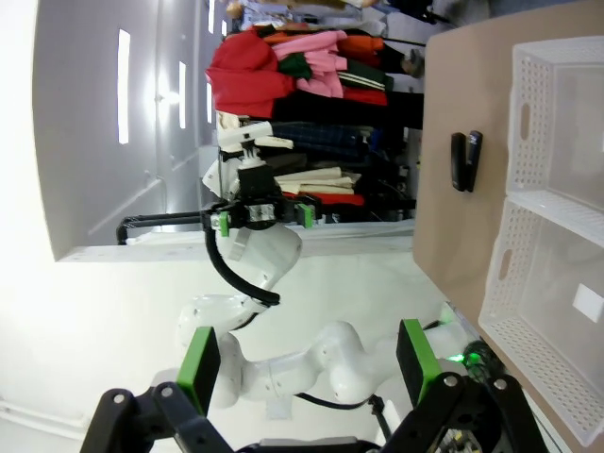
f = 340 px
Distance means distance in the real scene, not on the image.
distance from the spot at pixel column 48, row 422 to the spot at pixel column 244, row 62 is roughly three hundred twenty-two centimetres
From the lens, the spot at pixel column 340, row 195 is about one hundred ninety-six centimetres away.
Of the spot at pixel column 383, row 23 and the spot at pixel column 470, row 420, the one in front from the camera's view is the spot at pixel column 470, row 420.
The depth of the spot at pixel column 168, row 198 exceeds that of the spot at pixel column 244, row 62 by two hundred twelve centimetres.
